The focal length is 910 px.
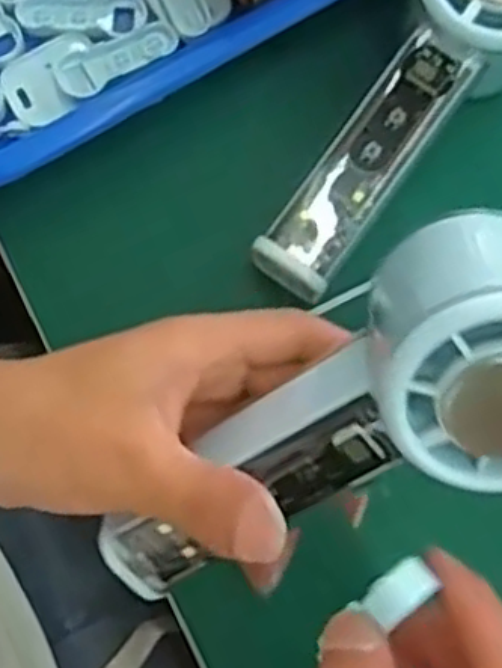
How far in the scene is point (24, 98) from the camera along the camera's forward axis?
0.351m

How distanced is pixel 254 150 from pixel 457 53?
102 mm

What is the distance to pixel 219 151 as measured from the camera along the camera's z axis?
1.276ft

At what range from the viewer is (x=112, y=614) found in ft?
1.333

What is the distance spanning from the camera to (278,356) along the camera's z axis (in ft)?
0.932

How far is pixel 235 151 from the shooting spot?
389 millimetres

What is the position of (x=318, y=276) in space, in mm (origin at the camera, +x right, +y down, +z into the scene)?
(23, -20, 317)

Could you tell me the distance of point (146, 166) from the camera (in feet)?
1.275

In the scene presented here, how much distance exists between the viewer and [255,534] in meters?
0.240

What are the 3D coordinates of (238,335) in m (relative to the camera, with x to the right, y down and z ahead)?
(-0.004, 0.000, 0.276)

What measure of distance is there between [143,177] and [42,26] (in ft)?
0.243

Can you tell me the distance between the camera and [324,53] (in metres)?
0.372

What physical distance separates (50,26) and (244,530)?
0.729 feet

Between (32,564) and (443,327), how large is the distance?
0.255 meters

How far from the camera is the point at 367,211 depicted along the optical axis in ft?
1.050

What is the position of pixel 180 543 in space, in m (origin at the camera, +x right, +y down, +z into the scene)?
(-0.022, 0.064, 0.280)
